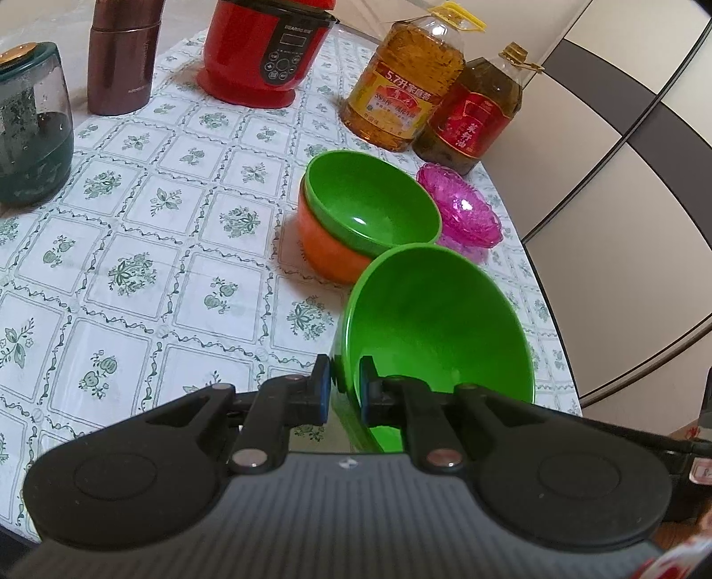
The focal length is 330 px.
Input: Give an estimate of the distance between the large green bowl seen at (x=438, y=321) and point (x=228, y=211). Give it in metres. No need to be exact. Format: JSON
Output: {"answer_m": 0.26}
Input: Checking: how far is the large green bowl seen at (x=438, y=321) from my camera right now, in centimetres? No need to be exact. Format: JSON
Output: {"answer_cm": 23}
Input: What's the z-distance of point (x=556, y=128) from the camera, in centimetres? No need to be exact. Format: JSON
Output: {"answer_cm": 141}
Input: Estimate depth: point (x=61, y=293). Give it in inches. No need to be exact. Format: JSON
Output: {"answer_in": 8}
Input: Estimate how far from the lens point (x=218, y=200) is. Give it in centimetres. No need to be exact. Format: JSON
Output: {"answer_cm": 35}
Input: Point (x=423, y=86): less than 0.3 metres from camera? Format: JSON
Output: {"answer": false}
